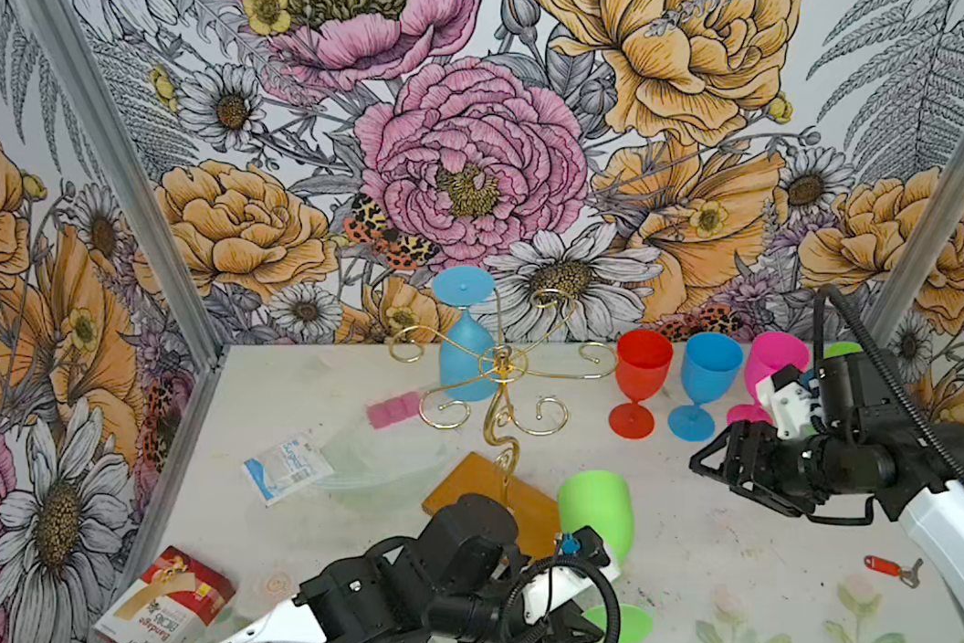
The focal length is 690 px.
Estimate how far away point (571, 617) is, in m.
0.623
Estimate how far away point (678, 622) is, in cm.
92.6
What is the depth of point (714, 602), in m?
0.942
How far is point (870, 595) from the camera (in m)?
0.944
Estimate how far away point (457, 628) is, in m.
0.576
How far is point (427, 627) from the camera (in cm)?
53.8
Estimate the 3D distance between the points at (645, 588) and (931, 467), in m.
0.488
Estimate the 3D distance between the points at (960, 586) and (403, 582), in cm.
41.4
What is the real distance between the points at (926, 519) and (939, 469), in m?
0.039
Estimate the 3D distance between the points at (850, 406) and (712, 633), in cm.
42.0
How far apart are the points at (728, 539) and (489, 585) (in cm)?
52.4
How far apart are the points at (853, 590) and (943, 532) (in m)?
0.490
